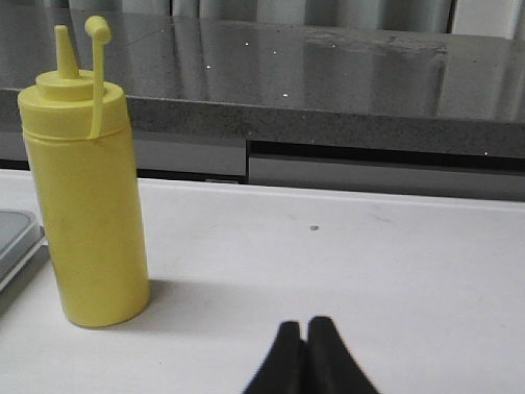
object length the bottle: 19.9 cm
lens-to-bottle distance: 31.8 cm
